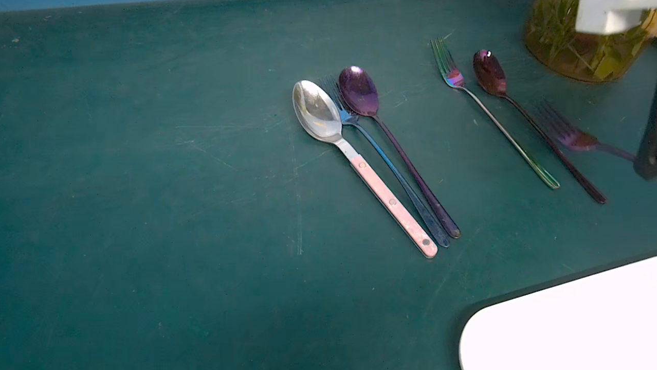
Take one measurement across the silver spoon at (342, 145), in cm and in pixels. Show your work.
True span: about 20.2 cm
Edges: (294, 85), (432, 257)
Span in the image = sqrt((432 - 294)^2 + (257 - 85)^2) = 221 px
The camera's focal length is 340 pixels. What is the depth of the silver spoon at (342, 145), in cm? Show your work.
Depth = focal length * true span / span in the image = 340 * 20.2 / 221 = 31.1 cm
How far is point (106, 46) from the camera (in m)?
0.380
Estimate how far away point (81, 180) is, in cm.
30.2
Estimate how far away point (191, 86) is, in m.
0.362
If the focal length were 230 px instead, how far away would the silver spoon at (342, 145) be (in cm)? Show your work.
Depth = focal length * true span / span in the image = 230 * 20.2 / 221 = 21.0 cm
